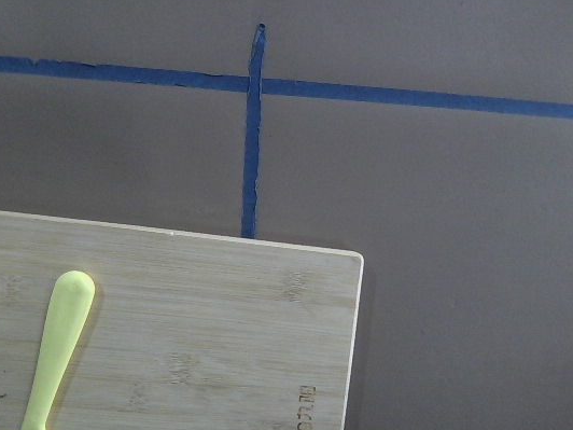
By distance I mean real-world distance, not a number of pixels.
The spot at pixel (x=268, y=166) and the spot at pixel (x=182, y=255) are 0.078 m apart.
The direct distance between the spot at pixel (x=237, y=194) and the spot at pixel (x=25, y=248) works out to 0.128 m.
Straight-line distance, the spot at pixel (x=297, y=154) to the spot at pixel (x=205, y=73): 0.076 m.
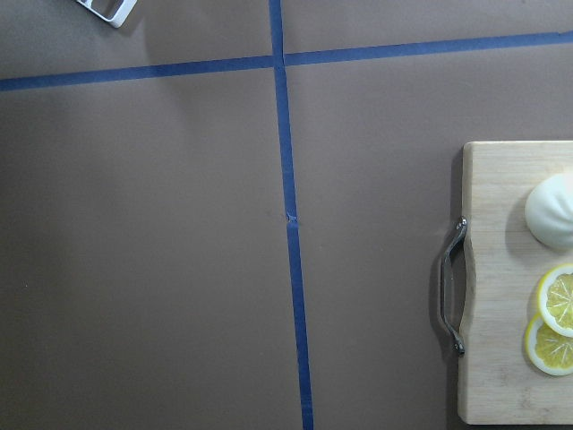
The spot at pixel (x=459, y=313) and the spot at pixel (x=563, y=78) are 0.214 m apart.
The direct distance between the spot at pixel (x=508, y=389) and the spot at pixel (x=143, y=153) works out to 0.363 m.
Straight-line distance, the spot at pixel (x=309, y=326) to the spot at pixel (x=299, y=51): 0.233 m.
